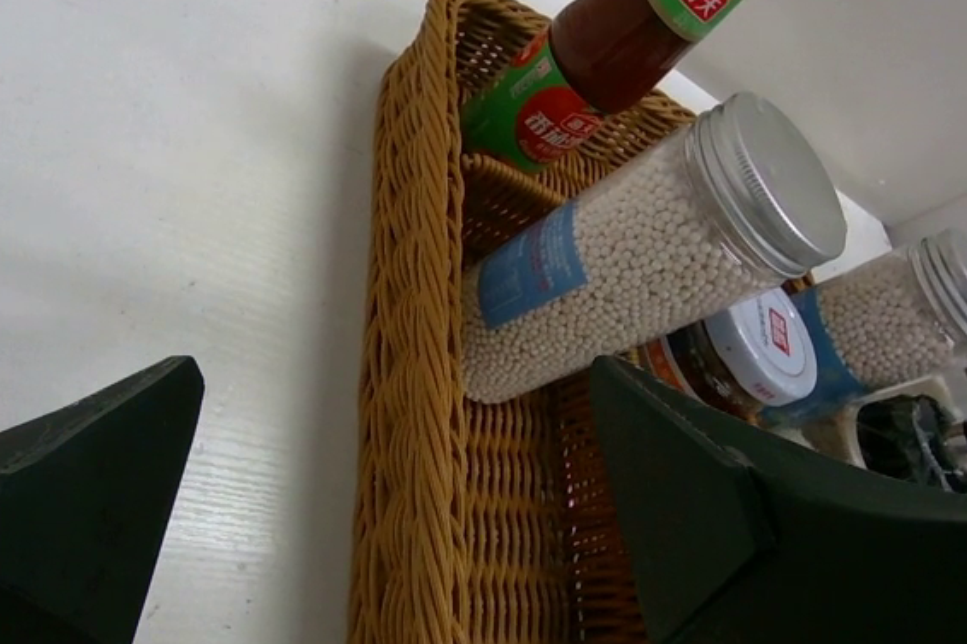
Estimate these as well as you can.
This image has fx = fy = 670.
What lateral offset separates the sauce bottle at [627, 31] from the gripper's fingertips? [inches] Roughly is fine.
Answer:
right 4 in
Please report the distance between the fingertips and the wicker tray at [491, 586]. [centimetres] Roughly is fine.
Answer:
15 cm
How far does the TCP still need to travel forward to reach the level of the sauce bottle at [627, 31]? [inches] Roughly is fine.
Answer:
7 in
